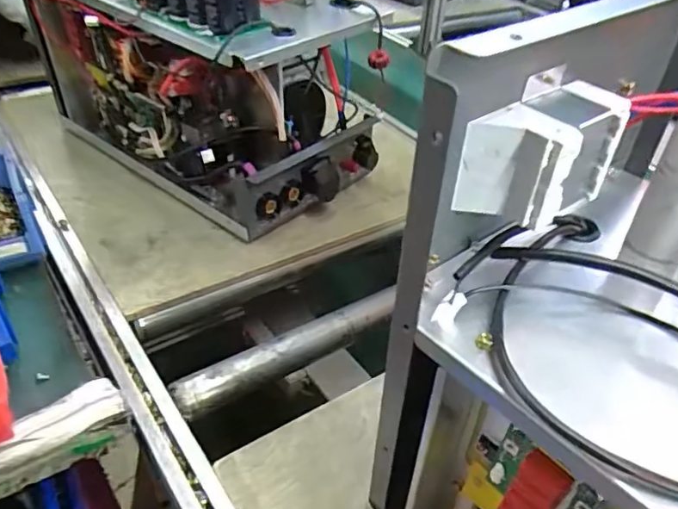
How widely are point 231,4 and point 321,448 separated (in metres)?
0.51

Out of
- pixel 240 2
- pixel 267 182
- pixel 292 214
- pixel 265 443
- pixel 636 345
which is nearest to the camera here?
pixel 636 345

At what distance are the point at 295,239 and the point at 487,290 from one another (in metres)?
0.51

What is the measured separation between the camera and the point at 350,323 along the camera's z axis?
2.367 feet

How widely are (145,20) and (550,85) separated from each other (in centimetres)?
57.8

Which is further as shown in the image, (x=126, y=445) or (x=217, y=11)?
(x=217, y=11)

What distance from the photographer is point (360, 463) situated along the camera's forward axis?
1.735 ft

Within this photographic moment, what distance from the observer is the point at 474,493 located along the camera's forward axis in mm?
412

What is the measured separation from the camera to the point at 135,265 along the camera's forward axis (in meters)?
0.76

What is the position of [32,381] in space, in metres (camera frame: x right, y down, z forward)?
(-0.307, 0.129, 0.568)

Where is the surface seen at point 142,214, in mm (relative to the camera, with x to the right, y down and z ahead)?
(-293, -56, 860)

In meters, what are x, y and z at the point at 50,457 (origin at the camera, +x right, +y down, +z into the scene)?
(-0.264, 0.188, 0.511)

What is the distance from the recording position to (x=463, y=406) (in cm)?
38.9

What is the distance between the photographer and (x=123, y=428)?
1.757 feet

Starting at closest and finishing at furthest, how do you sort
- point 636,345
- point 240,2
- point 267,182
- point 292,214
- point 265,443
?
point 636,345 < point 265,443 < point 240,2 < point 267,182 < point 292,214

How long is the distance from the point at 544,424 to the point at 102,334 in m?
0.54

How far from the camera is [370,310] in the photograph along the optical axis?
0.73m

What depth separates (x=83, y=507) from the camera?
76.2 centimetres

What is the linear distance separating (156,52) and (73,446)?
517 mm

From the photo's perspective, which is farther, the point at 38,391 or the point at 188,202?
the point at 188,202

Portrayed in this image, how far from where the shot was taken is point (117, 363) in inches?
24.45

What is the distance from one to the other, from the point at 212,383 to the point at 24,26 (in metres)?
0.96

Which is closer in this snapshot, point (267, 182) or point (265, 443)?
point (265, 443)
